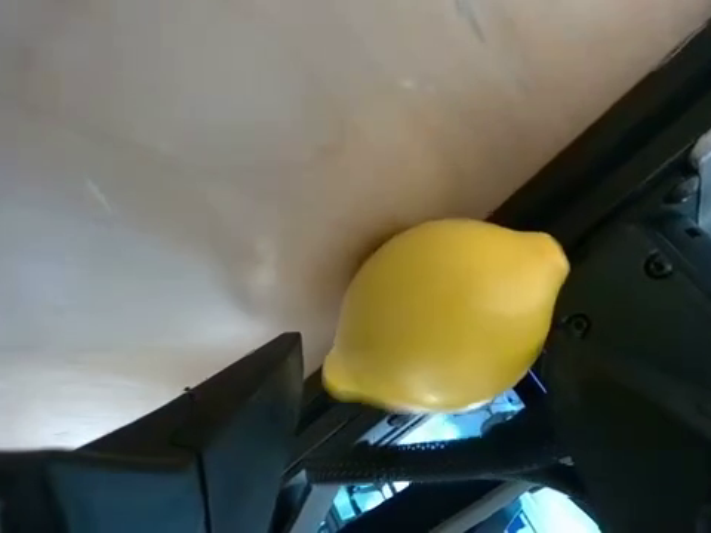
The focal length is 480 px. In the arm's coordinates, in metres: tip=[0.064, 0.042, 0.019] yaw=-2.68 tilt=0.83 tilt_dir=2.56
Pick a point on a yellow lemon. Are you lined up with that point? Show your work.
Yellow lemon: at (448, 314)
Spot straight below the gripper: (422, 349)
Offset right in the picture ≈ 0.008 m
Offset up in the picture ≈ 0.006 m
Picture right, in the arm's axes = (cos(yaw), sin(yaw)) = (cos(-2.68), sin(-2.68)) = (-0.895, -0.445)
Picture up, in the arm's axes = (-sin(yaw), cos(yaw)) = (0.445, -0.895)
Move = offset right × picture right + offset up × picture up = 0.008 × (-0.895, -0.445) + 0.006 × (0.445, -0.895) = (-0.004, -0.009) m
Target = tip + move = (0.064, 0.042) + (-0.004, -0.009) = (0.060, 0.033) m
Length of the move = √((-0.004)² + (-0.009)²) = 0.010 m
Lined up (within 0.02 m)? 0.010 < 0.02, so yes
